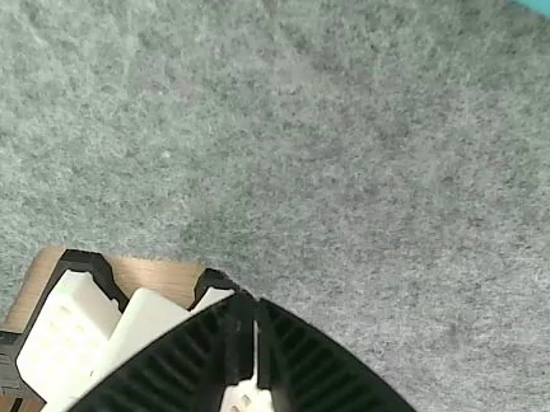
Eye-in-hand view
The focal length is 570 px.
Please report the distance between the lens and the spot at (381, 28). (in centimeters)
approx. 15.2 cm

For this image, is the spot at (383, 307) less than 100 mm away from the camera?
no

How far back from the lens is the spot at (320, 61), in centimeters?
approx. 16.0 cm

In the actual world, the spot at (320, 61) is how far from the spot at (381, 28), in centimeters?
approx. 1.9 cm

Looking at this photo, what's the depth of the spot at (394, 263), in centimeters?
approx. 19.4 cm

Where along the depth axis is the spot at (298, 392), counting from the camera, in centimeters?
approx. 10.1 cm

